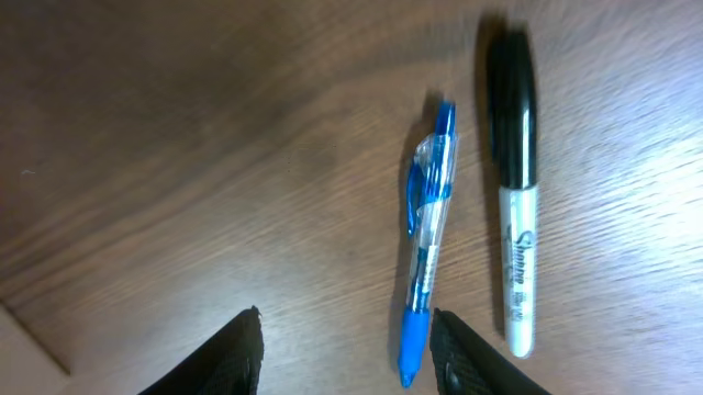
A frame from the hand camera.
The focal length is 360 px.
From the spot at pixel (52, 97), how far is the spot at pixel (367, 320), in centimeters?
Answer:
17.3 cm
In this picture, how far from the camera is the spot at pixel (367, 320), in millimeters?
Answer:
175 mm
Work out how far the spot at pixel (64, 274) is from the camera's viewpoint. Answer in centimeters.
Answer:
20.3 cm
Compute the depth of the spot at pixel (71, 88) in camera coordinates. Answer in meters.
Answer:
0.148 m
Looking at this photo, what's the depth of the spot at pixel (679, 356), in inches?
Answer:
6.0 in
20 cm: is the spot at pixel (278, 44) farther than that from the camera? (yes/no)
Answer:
No
